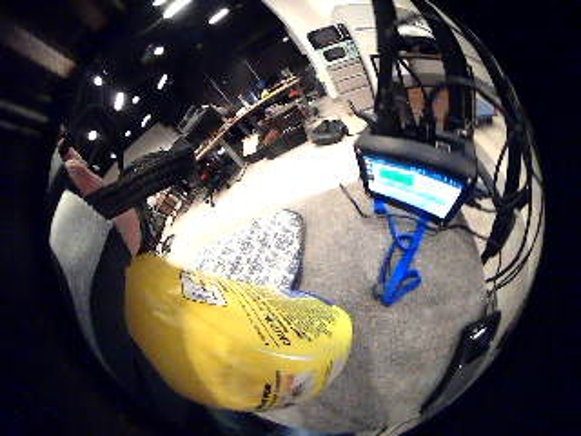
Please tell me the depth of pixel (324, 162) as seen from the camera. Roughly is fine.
Looks like 117 cm.

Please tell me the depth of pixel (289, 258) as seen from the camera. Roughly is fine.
Looks like 19 cm.

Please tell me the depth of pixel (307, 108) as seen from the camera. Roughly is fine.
Looks like 183 cm.

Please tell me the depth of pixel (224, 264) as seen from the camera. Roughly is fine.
Looks like 23 cm.

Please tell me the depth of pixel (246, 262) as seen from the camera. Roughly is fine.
Looks like 23 cm.

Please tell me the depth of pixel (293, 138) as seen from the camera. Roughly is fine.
Looks like 153 cm.

